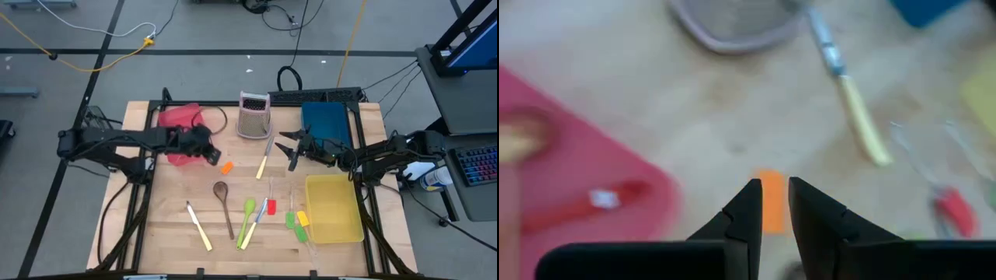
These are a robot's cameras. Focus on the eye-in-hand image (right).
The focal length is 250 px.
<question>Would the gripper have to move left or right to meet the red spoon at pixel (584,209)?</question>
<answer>Easy: left.</answer>
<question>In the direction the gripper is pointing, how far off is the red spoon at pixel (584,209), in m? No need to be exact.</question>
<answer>That'd be 0.08 m.</answer>
